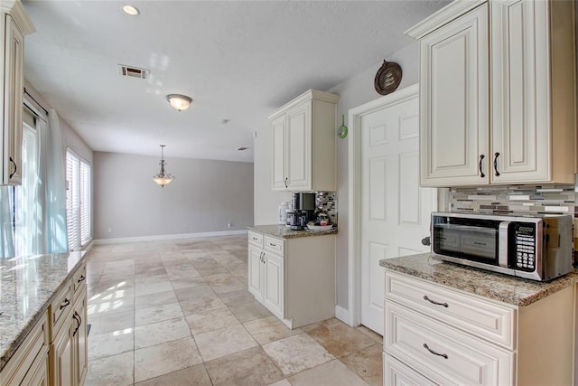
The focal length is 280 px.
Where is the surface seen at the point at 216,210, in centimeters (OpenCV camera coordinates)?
(-236, 56, 911)

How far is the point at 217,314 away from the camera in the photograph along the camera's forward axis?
309 cm

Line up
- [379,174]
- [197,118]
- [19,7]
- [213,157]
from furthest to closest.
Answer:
[213,157]
[197,118]
[379,174]
[19,7]

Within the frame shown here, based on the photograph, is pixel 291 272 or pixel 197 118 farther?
pixel 197 118

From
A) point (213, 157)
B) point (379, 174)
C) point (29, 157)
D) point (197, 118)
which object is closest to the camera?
point (379, 174)

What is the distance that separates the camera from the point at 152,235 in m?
8.20

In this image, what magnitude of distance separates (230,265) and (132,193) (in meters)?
4.45

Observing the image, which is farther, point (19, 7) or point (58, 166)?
point (58, 166)

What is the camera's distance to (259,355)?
2.28m

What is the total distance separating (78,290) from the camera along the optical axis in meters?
1.72

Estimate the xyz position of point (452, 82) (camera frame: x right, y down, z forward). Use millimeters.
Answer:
(918, -617, 1571)

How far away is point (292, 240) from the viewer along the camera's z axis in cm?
277

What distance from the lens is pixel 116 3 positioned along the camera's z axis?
1.72 metres

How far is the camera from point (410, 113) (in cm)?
232

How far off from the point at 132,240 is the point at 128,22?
24.0ft

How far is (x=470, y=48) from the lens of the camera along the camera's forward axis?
1486 millimetres

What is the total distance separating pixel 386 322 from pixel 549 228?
90cm

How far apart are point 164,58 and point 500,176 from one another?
8.55 feet

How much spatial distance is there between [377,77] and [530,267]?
187 centimetres

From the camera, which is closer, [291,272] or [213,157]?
[291,272]

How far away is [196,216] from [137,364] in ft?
22.5

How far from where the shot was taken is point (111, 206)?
7672mm

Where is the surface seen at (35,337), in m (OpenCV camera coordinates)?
(-0.96, 0.55, 1.06)
